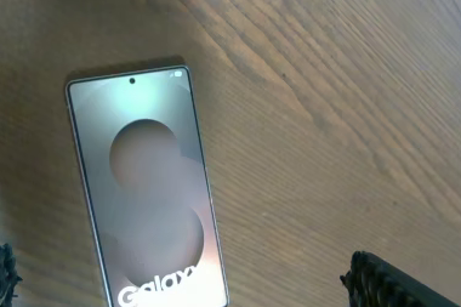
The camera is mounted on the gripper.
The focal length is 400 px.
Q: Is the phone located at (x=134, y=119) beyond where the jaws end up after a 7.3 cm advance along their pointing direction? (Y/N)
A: Y
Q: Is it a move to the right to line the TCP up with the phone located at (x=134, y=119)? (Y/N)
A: N
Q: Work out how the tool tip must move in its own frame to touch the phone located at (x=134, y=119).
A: left by 3.2 cm, down by 2.1 cm, forward by 14.0 cm
